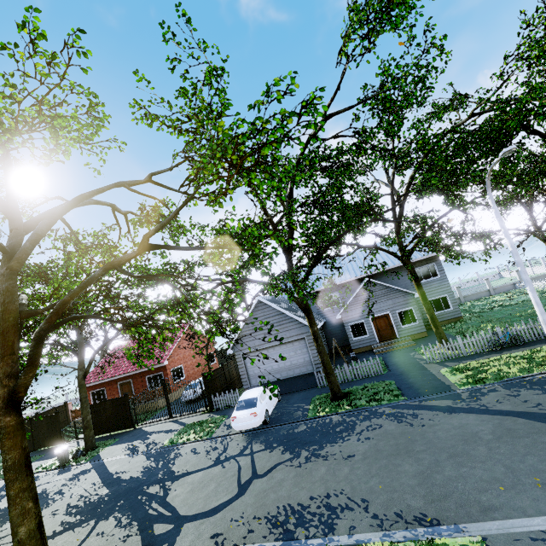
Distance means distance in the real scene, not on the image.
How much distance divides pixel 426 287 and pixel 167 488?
24.1 meters

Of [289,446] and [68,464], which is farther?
[68,464]

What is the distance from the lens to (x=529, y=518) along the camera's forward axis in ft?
17.5

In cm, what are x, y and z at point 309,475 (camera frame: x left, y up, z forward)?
(-115, -645, 869)

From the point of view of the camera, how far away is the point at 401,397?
41.2 ft

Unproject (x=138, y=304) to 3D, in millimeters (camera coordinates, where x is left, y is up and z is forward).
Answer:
(4349, -1035, 8836)

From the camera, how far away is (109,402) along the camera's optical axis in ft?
68.8

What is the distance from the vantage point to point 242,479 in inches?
378

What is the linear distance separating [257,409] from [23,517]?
29.6 feet

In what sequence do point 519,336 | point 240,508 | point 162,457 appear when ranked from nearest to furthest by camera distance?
point 240,508
point 162,457
point 519,336

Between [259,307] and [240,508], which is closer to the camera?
[240,508]

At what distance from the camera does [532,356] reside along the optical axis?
1265 cm

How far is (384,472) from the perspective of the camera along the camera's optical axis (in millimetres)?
7836

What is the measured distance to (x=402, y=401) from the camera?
12.1 metres

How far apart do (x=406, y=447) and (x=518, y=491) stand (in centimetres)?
303

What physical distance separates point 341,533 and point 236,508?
3435mm

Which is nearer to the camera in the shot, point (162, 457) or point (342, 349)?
point (162, 457)

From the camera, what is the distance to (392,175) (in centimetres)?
1608

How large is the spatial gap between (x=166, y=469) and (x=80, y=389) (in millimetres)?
10699

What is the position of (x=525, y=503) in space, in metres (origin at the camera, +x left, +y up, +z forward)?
(-5.22, -4.78, 5.66)

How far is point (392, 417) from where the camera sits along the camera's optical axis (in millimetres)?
10883

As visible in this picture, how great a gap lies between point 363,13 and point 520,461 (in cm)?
1279

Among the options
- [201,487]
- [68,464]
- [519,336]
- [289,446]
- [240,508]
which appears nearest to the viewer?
[240,508]
